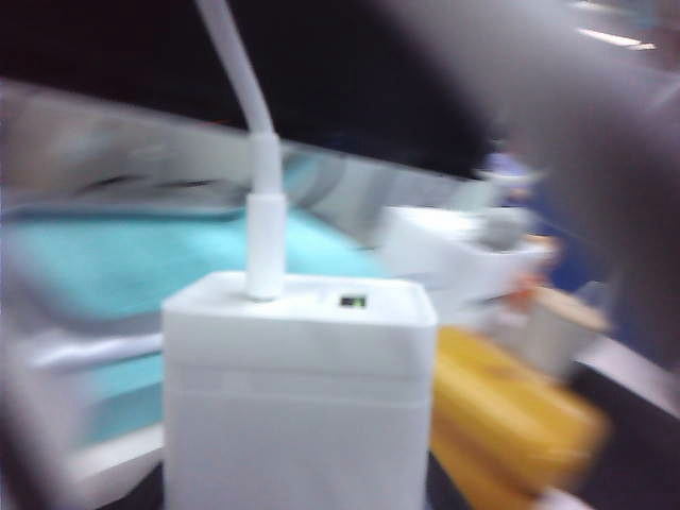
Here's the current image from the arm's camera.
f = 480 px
**Depth of the charger at [296, 394] from the viewer?**
approximately 7.1 centimetres

**how far away is the spot at [45, 197] from the spot at [332, 430]**
approximately 26.6 centimetres

**Which object lies further away from the lens, the spot at [313, 207] or the spot at [415, 136]?**
the spot at [313, 207]

**Is the spot at [425, 244] more distant from the camera than 20 centimetres?**
yes

